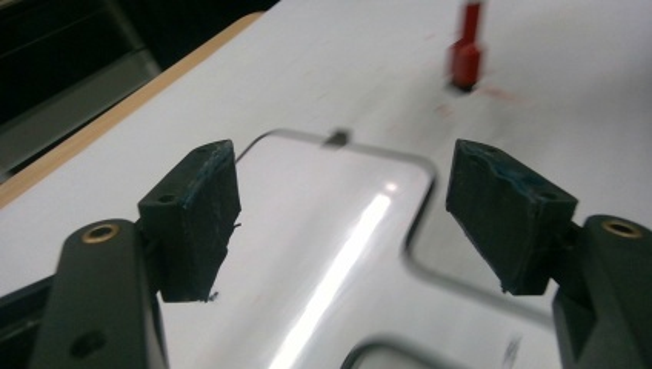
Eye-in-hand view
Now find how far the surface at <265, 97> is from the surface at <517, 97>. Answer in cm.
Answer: 23.8
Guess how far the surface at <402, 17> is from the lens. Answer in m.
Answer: 0.425
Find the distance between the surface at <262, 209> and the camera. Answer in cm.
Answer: 23.8
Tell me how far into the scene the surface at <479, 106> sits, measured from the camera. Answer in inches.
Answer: 10.6
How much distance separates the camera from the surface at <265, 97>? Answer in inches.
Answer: 14.1
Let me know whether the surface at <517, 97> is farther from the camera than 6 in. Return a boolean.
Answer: True
